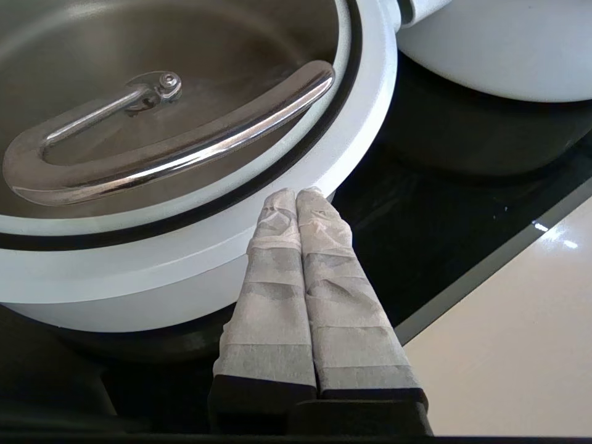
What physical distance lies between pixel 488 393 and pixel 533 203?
17.0 centimetres

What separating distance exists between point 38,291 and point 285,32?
0.239 m

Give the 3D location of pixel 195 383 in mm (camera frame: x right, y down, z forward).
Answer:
(-66, 106, 253)

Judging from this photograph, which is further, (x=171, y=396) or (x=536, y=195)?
(x=536, y=195)

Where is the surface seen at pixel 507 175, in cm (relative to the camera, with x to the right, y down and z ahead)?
(18.7, -4.1, 36.7)

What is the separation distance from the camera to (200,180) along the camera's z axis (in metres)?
0.182

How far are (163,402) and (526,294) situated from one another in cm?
27.5

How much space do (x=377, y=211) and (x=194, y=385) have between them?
0.195m

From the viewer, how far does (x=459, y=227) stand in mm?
337

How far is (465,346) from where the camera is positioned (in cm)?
29.0

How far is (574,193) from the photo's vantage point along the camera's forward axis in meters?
0.363

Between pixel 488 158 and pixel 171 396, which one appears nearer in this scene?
pixel 171 396

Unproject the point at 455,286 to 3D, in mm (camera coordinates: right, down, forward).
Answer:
(120, 49, 311)

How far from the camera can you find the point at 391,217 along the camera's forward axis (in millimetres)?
335

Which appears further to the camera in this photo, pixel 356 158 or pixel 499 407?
pixel 499 407

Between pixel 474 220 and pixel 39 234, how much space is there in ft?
1.031

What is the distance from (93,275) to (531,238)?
33.0 cm

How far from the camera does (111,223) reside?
0.166m

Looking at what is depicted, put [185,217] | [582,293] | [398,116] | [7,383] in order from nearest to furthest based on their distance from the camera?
1. [185,217]
2. [7,383]
3. [582,293]
4. [398,116]

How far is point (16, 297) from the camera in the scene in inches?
5.91

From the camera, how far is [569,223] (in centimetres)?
34.8

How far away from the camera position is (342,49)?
0.232 m

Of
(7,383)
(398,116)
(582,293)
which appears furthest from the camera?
(398,116)
